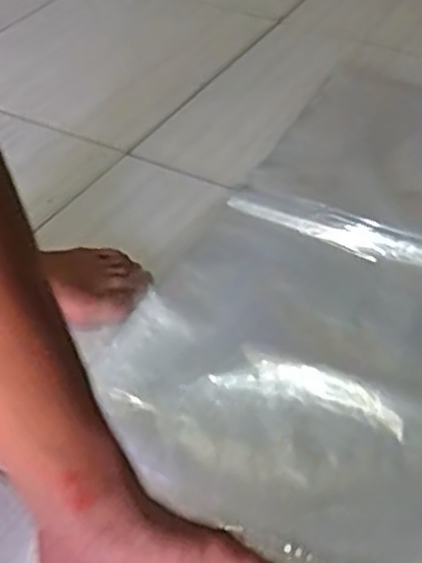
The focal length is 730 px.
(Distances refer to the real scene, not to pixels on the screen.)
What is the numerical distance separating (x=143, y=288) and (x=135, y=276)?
16 mm

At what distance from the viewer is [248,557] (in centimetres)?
37.9

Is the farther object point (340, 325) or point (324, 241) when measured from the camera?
point (324, 241)

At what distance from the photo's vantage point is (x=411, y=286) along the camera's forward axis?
0.747m

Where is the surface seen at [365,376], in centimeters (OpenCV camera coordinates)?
(14.4, 8.7, 68.0)

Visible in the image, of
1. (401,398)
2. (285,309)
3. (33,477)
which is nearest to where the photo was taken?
(33,477)

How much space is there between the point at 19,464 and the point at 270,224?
51.3 cm

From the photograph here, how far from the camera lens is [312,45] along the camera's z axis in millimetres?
1192

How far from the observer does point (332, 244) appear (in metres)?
0.810

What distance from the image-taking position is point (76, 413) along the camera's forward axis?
0.374 m

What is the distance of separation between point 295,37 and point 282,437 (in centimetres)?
80.2

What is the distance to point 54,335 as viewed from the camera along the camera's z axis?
0.366 metres

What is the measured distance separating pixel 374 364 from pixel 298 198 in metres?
0.250

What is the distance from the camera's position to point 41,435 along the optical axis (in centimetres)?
36.7

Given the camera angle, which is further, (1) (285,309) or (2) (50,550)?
(1) (285,309)

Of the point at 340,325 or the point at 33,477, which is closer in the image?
the point at 33,477

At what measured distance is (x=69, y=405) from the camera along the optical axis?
0.371 metres

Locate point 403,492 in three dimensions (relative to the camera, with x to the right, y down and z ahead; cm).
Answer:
(15.6, 16.9, 59.8)

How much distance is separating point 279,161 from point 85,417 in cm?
57.9

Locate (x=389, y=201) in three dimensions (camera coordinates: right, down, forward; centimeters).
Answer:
(20.7, -9.2, 82.8)

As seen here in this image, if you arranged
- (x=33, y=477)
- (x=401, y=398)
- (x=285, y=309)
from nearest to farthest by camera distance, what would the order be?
1. (x=33, y=477)
2. (x=401, y=398)
3. (x=285, y=309)

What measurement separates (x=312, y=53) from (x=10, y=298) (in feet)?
3.144

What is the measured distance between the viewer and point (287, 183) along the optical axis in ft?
2.876
